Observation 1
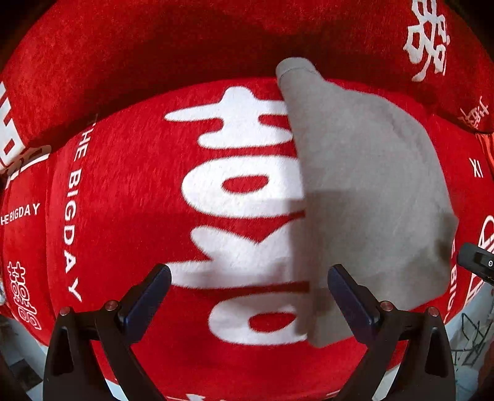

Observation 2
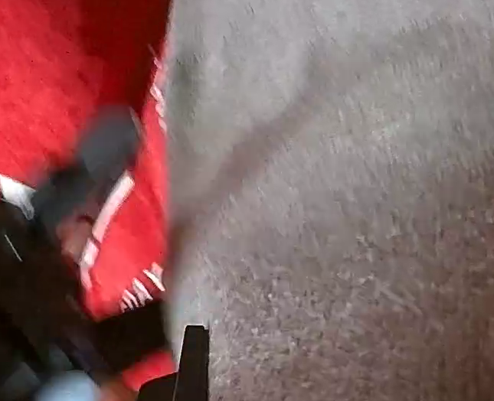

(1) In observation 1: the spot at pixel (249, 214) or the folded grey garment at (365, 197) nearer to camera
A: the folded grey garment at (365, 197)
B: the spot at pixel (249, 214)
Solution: A
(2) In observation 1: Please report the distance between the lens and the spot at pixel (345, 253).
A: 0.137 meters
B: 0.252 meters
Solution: A
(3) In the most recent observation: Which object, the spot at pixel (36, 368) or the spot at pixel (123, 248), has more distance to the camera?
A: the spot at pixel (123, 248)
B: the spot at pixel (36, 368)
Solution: A
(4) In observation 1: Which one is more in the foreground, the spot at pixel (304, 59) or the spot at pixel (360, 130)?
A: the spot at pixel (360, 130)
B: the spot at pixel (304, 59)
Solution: A
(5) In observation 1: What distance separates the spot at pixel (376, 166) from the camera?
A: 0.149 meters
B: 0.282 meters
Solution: A
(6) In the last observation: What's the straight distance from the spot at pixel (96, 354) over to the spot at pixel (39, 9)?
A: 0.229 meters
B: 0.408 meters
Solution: A
